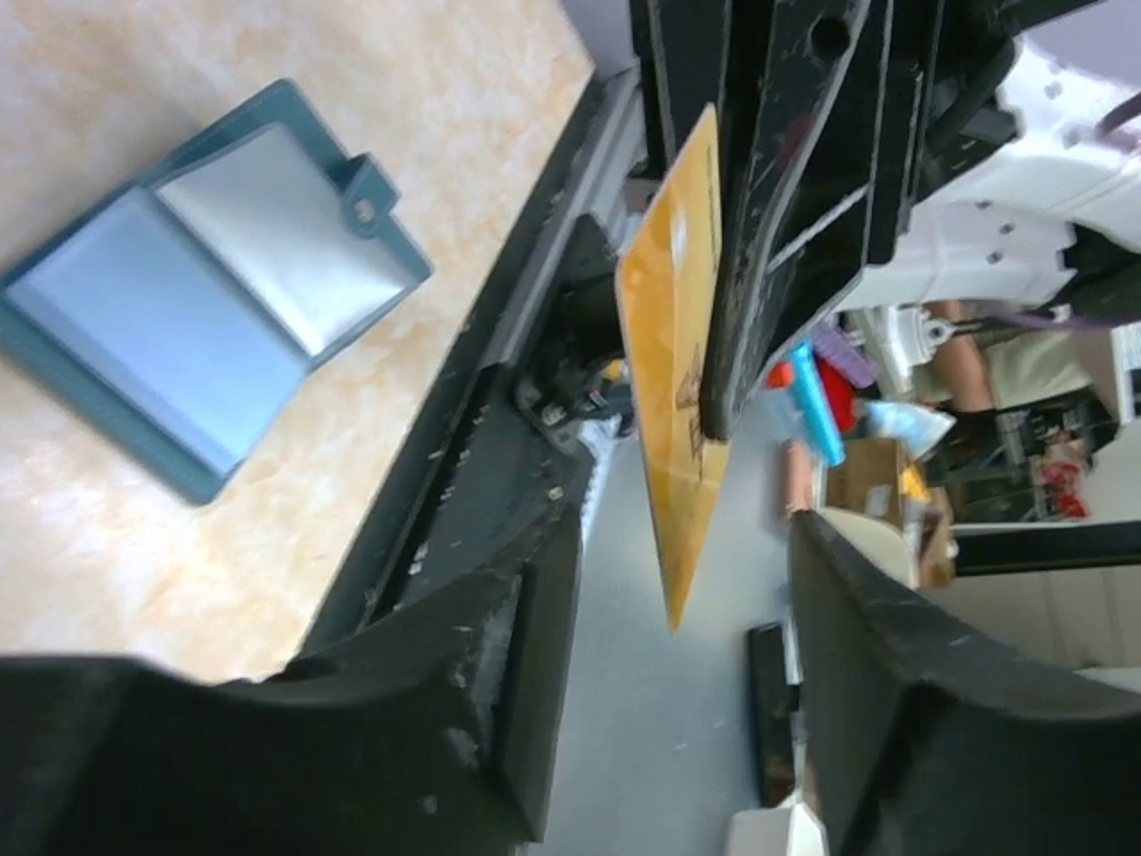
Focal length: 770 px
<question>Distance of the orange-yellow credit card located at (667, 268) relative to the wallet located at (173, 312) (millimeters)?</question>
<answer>My estimate is 265 millimeters.</answer>
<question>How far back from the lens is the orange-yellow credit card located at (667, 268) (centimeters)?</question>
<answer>Somewhere near 11.9 centimeters.</answer>
